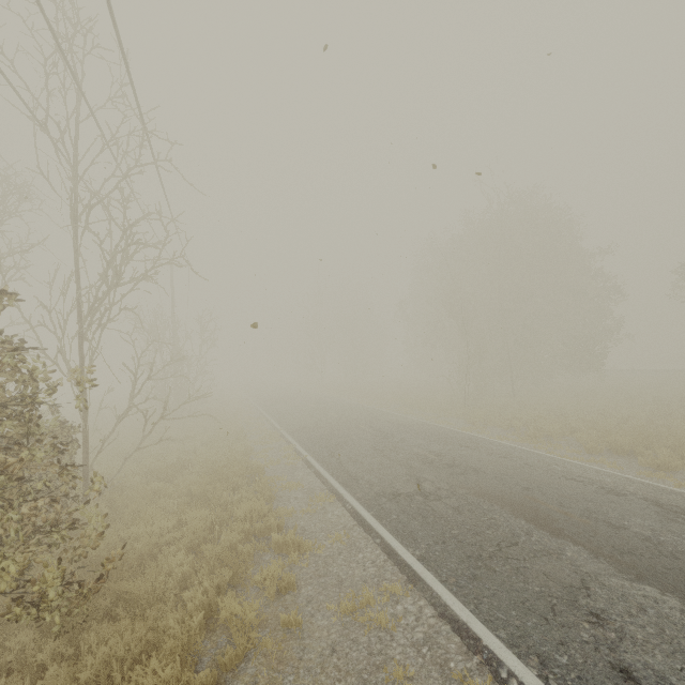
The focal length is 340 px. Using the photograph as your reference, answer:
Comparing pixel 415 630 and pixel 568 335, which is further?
pixel 568 335

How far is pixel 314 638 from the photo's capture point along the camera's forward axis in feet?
15.4

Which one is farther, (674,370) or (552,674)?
(674,370)

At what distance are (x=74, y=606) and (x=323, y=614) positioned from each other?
349 cm

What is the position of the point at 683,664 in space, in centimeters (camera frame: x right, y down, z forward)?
(373, 352, 375)

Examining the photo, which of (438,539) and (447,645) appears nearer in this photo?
(447,645)

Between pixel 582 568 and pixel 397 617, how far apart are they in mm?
3043

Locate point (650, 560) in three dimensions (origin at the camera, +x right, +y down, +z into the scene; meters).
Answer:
(4.93, 3.49, 5.49)

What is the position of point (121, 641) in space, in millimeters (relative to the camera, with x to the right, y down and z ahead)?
(-2780, 3763, 4309)

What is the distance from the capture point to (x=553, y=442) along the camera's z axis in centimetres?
1353

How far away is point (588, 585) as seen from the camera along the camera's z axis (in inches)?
198

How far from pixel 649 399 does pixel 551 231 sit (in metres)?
13.9

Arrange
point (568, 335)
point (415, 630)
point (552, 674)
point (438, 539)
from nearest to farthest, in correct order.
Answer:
point (552, 674) → point (415, 630) → point (438, 539) → point (568, 335)

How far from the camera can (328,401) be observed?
28.1 meters

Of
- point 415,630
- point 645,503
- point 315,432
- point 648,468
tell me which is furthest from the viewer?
point 315,432

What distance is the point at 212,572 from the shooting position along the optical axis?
625 centimetres

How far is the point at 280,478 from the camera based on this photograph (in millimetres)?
10875

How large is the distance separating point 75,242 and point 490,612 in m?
12.2

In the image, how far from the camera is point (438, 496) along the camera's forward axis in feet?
27.8

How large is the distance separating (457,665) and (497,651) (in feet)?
1.67

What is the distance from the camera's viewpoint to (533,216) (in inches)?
1041
